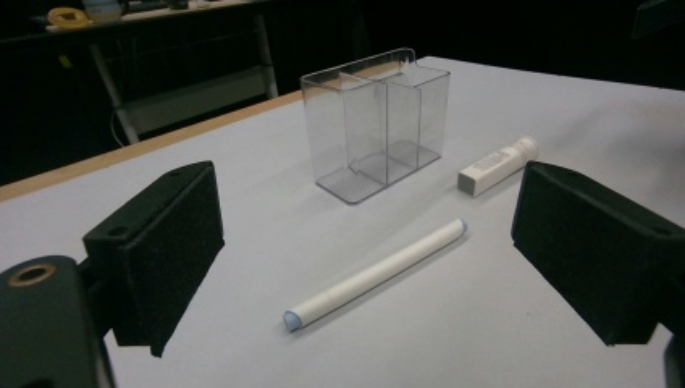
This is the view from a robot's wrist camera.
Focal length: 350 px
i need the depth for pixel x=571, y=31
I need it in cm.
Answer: Maybe 73.1cm.
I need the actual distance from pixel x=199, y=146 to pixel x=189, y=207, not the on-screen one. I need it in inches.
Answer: Looks like 15.6in.
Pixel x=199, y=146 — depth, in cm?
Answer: Approximately 44.3cm.
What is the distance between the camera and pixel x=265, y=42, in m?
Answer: The depth is 1.774m.
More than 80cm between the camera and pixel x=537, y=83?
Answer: No.
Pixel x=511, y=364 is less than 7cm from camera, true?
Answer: No.
